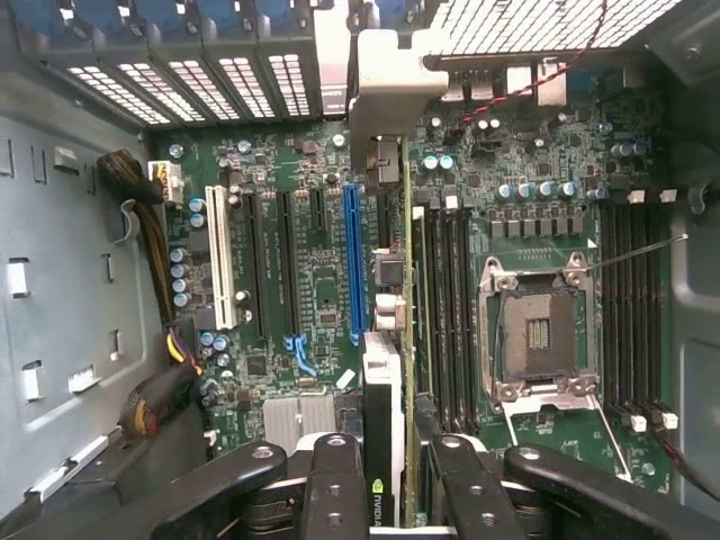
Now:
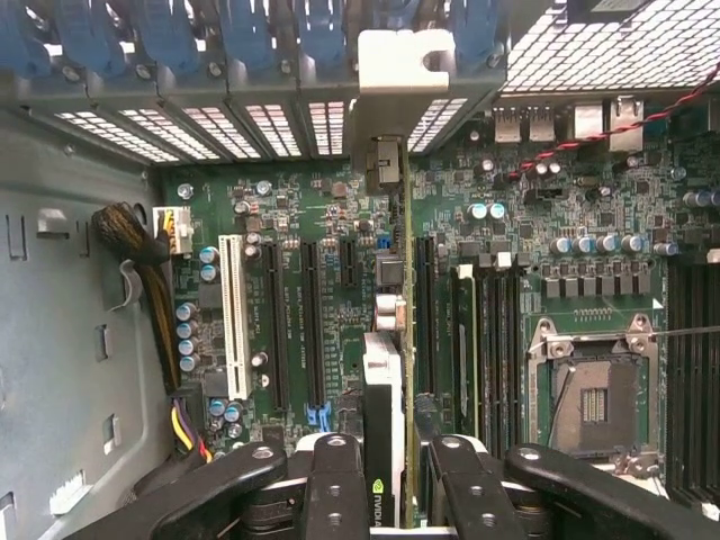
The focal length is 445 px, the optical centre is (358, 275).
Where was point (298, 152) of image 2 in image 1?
[272, 113]
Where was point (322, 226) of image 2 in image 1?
[295, 179]
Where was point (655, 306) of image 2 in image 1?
[590, 245]
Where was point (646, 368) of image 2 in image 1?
[583, 300]
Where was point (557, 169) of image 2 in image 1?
[497, 124]
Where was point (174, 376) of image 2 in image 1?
[169, 310]
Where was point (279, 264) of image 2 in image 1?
[258, 212]
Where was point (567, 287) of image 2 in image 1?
[510, 228]
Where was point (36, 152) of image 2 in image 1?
[52, 101]
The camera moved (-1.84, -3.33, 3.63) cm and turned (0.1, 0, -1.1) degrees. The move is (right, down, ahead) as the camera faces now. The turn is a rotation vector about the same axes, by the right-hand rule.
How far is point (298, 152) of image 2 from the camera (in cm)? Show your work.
Match in image 1: (272, 113)
Lens distortion: small
Corrected for the turn = (272, 113) rotated by (-0.1, 0, 1.1) degrees = (275, 112)
Disparity in y = 112 - 152 = -40 px
Pixels from centre = 112 - 275 = -163 px
Depth = (focal length · move down - pixels from centre · move ahead) / disparity = (445 · (-3.33) - (-163) · 3.63) / (-40) = (-1481.85 - (-591.69)) / (-40) = -890.16 / (-40) = 22.3 cm
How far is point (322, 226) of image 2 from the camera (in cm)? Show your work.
Match in image 1: (295, 179)
Lens distortion: small
Corrected for the turn = (295, 179) rotated by (-0.1, 0, 1.1) degrees = (297, 179)
Disparity in y = 179 - 226 = -47 px
Pixels from centre = 179 - 275 = -96 px
Depth = (focal length · move down - pixels from centre · move ahead) / disparity = (445 · (-3.33) - (-96) · 3.63) / (-47) = (-1481.85 - (-348.48)) / (-47) = -1133.37 / (-47) = 24.1 cm
